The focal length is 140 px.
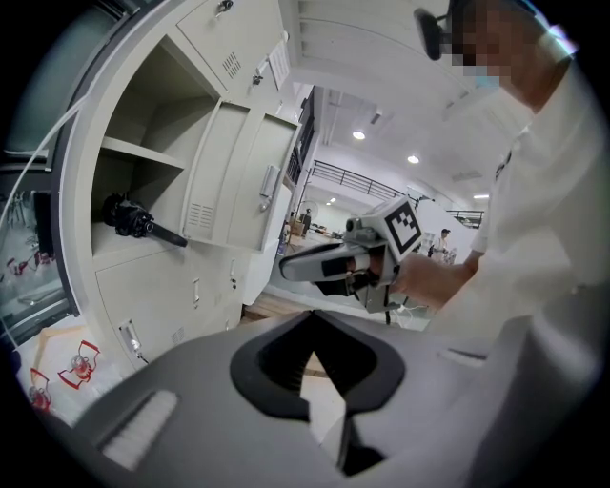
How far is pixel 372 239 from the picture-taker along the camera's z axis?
0.174m

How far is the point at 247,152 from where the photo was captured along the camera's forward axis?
33.9 centimetres

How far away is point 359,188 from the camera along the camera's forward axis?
18.284ft

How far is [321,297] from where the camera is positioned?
156.8 cm

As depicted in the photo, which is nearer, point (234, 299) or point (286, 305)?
point (234, 299)

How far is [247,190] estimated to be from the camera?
37.4 cm

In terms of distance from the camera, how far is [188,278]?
398mm

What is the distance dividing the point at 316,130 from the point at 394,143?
107.35 inches

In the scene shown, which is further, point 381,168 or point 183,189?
point 381,168

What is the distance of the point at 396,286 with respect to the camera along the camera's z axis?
190mm

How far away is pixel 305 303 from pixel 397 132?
17.288 ft

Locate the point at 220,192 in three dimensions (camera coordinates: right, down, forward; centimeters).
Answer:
(-23.5, -13.9, 34.5)

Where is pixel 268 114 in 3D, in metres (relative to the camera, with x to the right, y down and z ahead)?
(-0.110, -0.363, 0.320)

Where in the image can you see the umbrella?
(133, 219)

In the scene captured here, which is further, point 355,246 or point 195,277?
point 195,277

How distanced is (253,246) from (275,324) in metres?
0.362

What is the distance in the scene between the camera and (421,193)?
5130 mm

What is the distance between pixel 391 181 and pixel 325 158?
9.618 feet
